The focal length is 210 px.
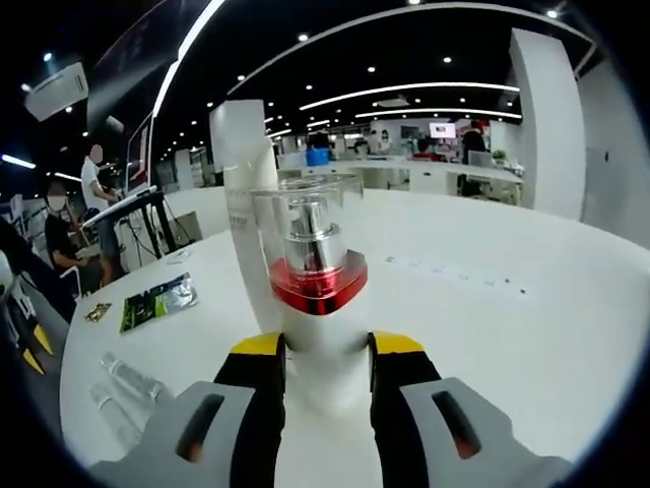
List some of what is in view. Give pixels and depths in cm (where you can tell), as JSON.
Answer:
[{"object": "green packet", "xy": [157, 301], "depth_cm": 27.0}, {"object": "tall white tube", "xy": [242, 173], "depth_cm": 10.8}, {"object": "white table", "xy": [488, 305], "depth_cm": 21.0}, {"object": "clear bottles", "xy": [132, 379]}, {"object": "pump bottle", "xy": [313, 305], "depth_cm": 8.4}]

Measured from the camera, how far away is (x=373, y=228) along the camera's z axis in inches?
19.77

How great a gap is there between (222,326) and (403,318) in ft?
0.72

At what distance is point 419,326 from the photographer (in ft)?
0.68

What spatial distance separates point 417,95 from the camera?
432.3 centimetres

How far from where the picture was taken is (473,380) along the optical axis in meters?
0.13

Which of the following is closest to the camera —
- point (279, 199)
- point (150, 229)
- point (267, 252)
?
point (279, 199)

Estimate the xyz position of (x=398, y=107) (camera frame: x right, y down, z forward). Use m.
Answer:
(1.910, -3.536, 4.709)

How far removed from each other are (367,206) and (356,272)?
24.07 inches

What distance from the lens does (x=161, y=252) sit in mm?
1377

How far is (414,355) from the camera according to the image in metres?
0.08

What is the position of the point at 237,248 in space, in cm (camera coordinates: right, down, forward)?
(-6.0, 0.6, 13.5)

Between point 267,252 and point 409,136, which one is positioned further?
point 409,136

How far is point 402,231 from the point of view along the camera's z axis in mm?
469

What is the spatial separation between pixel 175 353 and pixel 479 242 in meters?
0.55

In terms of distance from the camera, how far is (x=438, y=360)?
163 millimetres

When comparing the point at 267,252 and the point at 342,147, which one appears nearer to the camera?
the point at 267,252

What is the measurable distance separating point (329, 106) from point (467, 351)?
5913 millimetres
